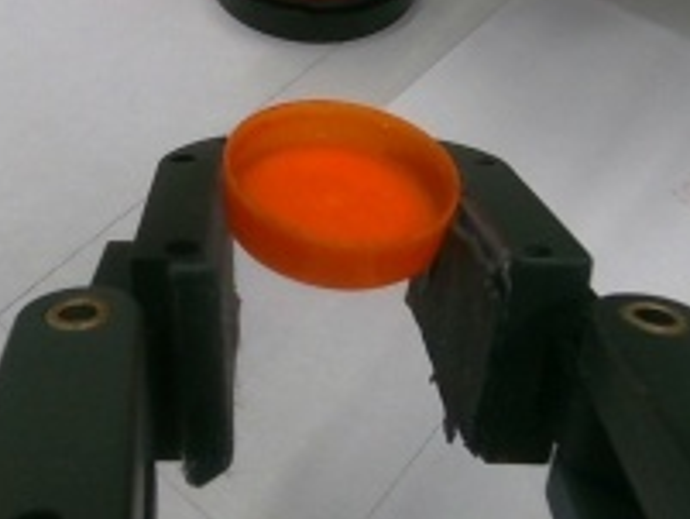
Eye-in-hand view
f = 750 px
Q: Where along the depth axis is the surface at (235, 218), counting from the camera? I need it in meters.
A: 0.100 meters
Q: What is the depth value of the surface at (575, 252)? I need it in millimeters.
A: 88 millimeters
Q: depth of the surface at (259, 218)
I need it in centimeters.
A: 9.7 centimeters
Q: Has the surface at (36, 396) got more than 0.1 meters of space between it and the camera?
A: No
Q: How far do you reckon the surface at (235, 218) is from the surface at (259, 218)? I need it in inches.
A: 0.2 inches
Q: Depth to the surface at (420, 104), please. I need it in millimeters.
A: 220 millimeters
